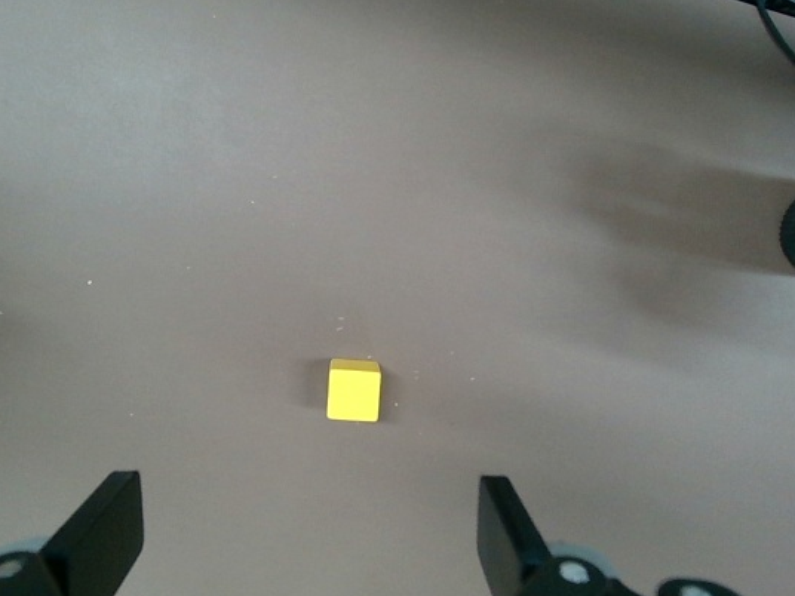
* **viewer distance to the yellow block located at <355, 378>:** 55.5 centimetres
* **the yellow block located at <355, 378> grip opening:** 4.9 centimetres
